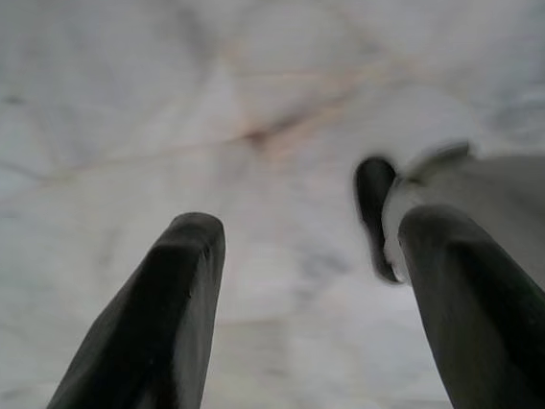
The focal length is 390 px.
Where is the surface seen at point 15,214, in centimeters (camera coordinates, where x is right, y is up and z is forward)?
(-54.4, -2.1, 83.9)

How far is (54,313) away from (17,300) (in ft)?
0.294

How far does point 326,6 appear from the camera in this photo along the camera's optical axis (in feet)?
1.796

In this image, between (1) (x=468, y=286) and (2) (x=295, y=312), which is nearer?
(1) (x=468, y=286)

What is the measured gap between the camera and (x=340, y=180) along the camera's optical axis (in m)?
0.594

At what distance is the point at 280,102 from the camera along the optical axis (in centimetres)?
58.8

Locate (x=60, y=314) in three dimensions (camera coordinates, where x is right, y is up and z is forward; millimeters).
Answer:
(-452, -235, 844)

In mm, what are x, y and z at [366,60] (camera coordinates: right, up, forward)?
(135, 206, 551)

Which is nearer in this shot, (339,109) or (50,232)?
(339,109)

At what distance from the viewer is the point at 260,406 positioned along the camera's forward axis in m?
0.739

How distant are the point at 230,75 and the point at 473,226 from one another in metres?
0.562

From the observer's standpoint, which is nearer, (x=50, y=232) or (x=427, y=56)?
(x=427, y=56)

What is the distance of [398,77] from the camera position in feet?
1.794

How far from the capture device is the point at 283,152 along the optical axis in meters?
0.604

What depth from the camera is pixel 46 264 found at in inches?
32.87

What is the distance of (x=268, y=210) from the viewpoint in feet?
2.066

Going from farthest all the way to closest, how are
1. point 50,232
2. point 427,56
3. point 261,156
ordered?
point 50,232 → point 261,156 → point 427,56

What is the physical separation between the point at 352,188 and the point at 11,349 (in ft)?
2.729

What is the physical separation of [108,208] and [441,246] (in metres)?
0.784

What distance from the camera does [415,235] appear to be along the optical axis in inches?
3.71

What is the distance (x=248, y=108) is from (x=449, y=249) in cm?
55.2

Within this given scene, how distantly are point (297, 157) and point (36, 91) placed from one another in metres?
0.596

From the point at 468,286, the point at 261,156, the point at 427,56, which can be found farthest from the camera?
the point at 261,156
